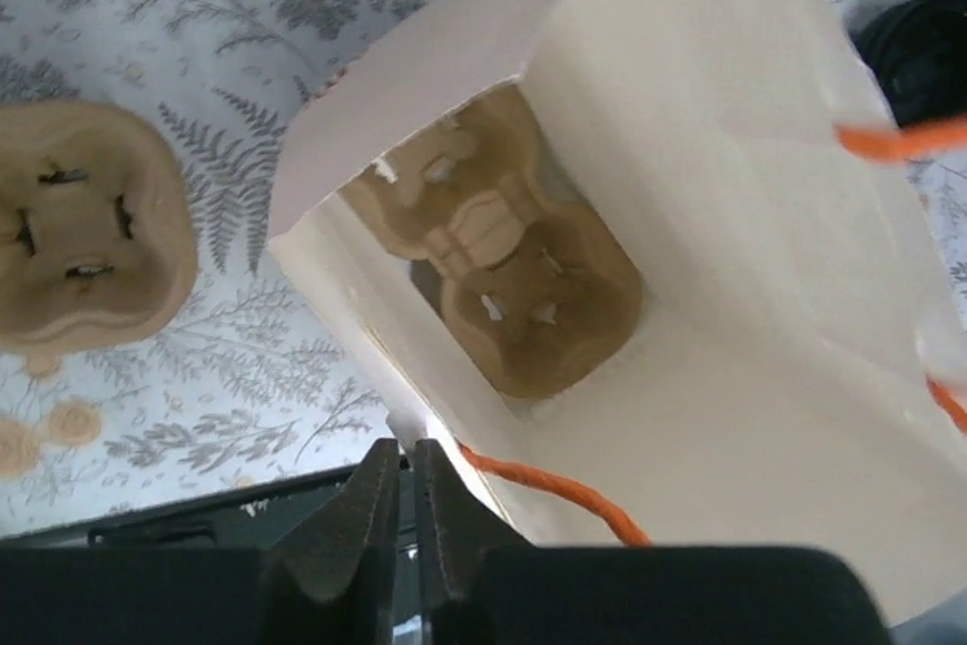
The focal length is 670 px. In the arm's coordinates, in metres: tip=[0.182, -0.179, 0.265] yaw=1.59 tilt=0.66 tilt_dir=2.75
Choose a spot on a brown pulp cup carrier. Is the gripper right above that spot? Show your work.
Brown pulp cup carrier: at (10, 238)
Going straight down, the gripper lands at: (287, 273)
Gap right in the picture ≈ -0.130 m
Gap up in the picture ≈ 0.028 m
Picture right, in the arm's axes = (cos(yaw), sin(yaw)) = (cos(1.59), sin(1.59)) = (-0.019, 1.000)
Picture up, in the arm's axes = (-sin(yaw), cos(yaw)) = (-1.000, -0.019)
Move = gap right × picture right + gap up × picture up = -0.130 × (-0.019, 1.000) + 0.028 × (-1.000, -0.019) = (-0.026, -0.131) m
Goal = tip + move = (0.182, -0.179) + (-0.026, -0.131) = (0.156, -0.310) m
Length of the move = √((-0.026)² + (-0.131)²) = 0.134 m
Lined up (within 0.02 m)? 0.134 ≥ 0.02, so no
